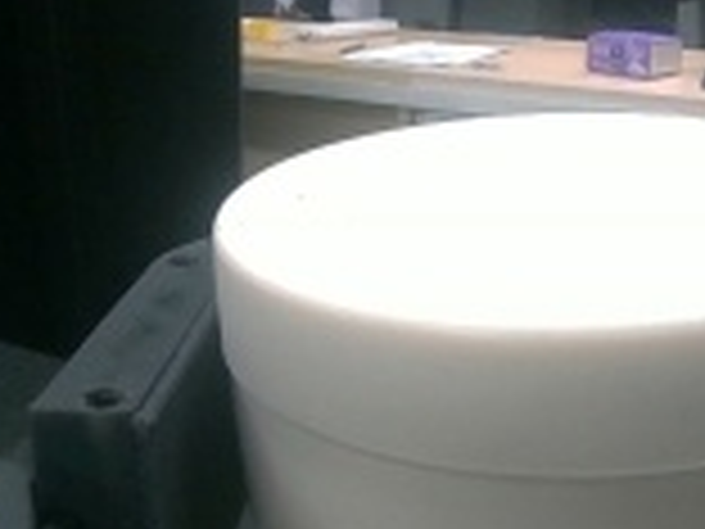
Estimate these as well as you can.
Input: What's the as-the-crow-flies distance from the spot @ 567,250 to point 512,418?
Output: It comes to 1.4 centimeters.
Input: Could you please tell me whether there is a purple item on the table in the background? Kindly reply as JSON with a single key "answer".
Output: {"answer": "yes"}
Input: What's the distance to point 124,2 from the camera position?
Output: 151.7 centimeters, roughly.
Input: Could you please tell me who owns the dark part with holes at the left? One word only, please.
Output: Unknown
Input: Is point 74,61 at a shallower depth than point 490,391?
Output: No.
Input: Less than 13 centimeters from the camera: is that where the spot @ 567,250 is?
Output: Yes.
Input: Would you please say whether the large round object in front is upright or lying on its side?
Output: It appears to be upright, with its flat round face on top.
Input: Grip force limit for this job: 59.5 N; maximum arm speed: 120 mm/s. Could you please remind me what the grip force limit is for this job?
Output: The grip force limit for this job is 59.5 N.
